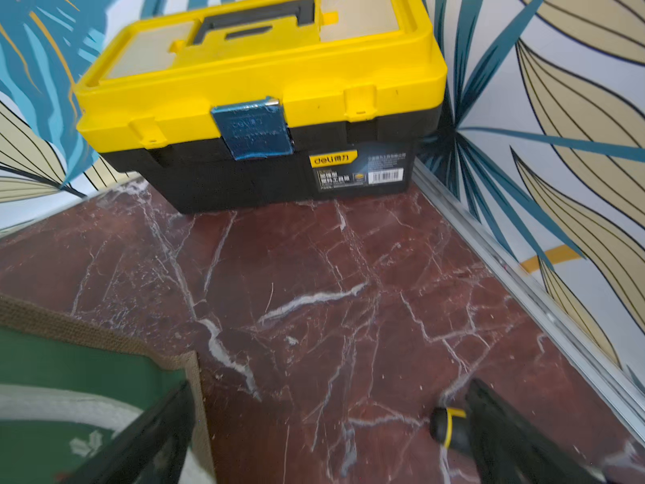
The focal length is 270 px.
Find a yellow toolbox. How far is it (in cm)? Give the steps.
Position in the image: (254, 101)
Opposite edges: (80, 119), (445, 84)
Span in pixels = sqrt((445 - 80)**2 + (119 - 84)**2) = 367 px
Actual span ~ 35.0 cm
Distance from the camera = focal length * actual span / span in pixels = 270 * 35.0 / 367 = 25.7 cm
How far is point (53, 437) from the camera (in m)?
0.134
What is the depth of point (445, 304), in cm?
28.9
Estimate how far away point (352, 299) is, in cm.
30.6
